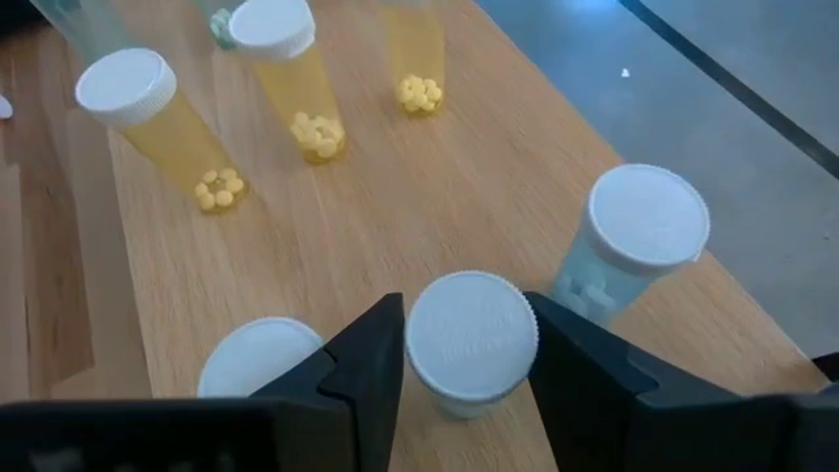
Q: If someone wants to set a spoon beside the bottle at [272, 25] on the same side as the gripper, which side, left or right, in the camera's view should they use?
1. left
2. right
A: 2. right
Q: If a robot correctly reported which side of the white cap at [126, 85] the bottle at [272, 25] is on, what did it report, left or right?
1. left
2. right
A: 2. right
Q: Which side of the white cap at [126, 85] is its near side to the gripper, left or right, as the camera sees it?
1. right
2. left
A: 1. right
